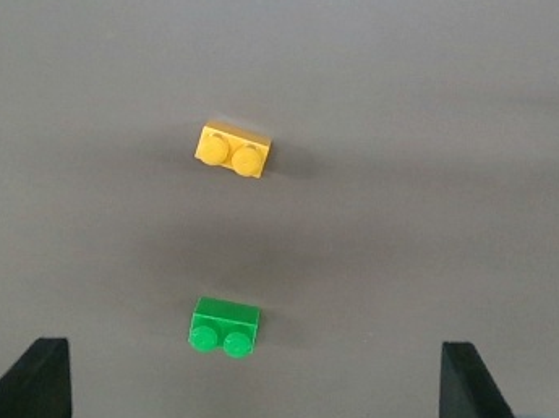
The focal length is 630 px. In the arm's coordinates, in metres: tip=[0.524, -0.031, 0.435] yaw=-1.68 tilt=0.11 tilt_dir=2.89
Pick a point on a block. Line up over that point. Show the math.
Block: at (226, 146)
Where the gripper would land: (294, 91)
Offset right in the picture ≈ -0.061 m
Offset up in the picture ≈ -0.041 m
Picture right, in the arm's axes = (cos(yaw), sin(yaw)) = (cos(-1.68), sin(-1.68)) = (-0.109, -0.994)
Picture up, in the arm's axes = (-sin(yaw), cos(yaw)) = (0.994, -0.109)
Move = offset right × picture right + offset up × picture up = -0.061 × (-0.109, -0.994) + (-0.041) × (0.994, -0.109) = (-0.034, 0.065) m
Goal = tip + move = (0.524, -0.031) + (-0.034, 0.065) = (0.490, 0.034) m
Distance to move = √((-0.034)² + 0.065²) = 0.073 m
Lined up to begin with (within 0.02 m)? 0.073 ≥ 0.02, so no
